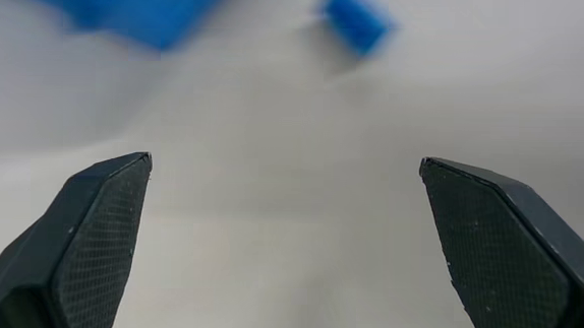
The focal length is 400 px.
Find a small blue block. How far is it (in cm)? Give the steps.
Location: (363, 24)
Endpoints: (339, 34), (368, 1)
Size in pixels = √((368 - 339)² + (34 - 1)²) = 44 px
Actual size ≈ 1.8 cm
Distance = focal length × actual size / size in pixels = 400 × 1.8 / 44 = 16.4 cm
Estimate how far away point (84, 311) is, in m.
0.064
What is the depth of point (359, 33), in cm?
16.6
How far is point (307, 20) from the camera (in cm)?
17.7
